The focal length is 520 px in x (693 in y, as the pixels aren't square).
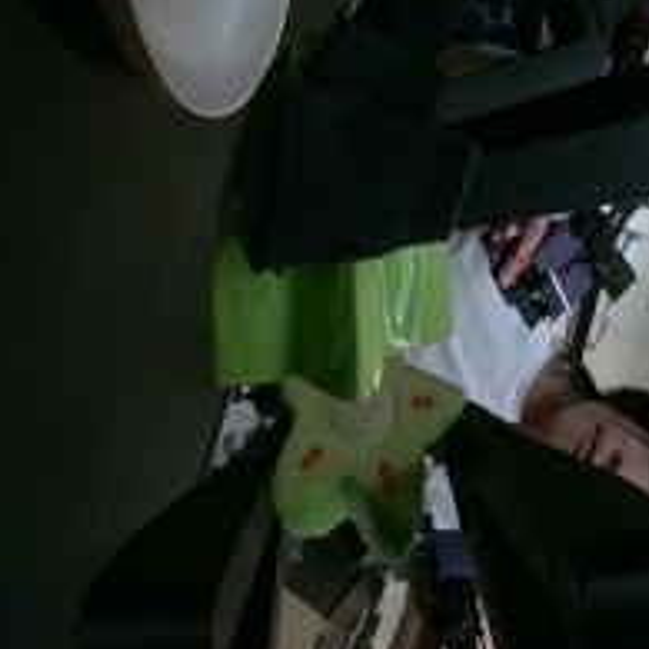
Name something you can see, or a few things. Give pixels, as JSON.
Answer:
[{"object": "person", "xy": [637, 450]}]

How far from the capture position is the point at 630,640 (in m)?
0.068

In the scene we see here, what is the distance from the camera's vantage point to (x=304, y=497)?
107 millimetres

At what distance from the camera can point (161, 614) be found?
0.071m

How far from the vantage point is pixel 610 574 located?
0.225 feet

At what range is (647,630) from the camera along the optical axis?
0.222 feet
